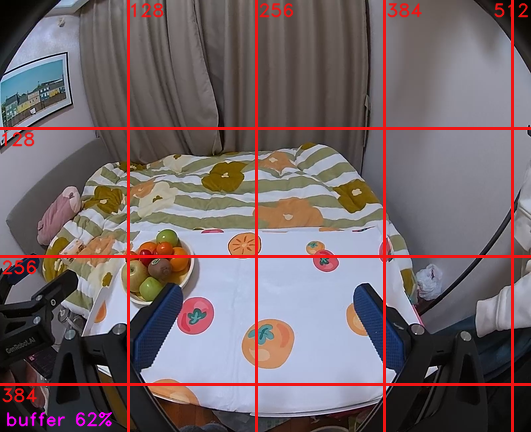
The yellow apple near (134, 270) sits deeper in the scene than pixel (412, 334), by 11.9 inches.
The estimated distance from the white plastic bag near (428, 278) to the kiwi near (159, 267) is 37.0 inches.
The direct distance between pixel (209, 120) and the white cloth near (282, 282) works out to 44.0 inches.
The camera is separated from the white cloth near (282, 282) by 16.2 inches.
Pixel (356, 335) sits 12.1 inches from the camera.
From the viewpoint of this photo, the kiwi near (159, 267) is 14.2 inches away.
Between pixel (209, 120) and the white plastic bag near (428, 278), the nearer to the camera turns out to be the white plastic bag near (428, 278).
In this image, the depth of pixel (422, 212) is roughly 29.7 inches.
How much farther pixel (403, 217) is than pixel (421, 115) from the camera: 11.8 inches.
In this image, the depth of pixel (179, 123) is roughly 48.0 inches.
